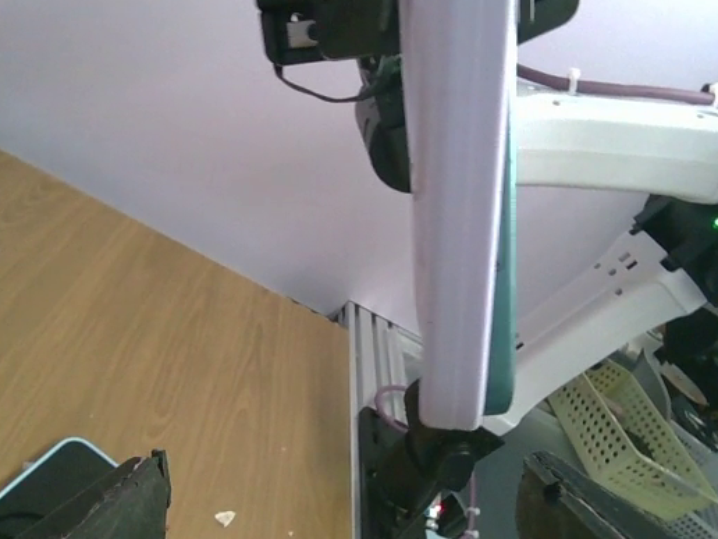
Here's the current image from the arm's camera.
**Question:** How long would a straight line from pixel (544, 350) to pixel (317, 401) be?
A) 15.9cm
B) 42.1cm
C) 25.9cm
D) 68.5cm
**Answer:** C

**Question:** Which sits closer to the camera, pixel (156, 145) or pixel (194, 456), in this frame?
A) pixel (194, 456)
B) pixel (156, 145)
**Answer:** A

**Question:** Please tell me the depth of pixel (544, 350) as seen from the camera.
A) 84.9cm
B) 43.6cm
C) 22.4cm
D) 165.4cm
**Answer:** B

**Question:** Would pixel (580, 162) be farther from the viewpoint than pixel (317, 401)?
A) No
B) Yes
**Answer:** A

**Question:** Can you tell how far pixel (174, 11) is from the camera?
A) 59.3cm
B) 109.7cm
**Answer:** A

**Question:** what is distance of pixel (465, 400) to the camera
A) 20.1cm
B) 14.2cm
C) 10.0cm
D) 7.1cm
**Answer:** C

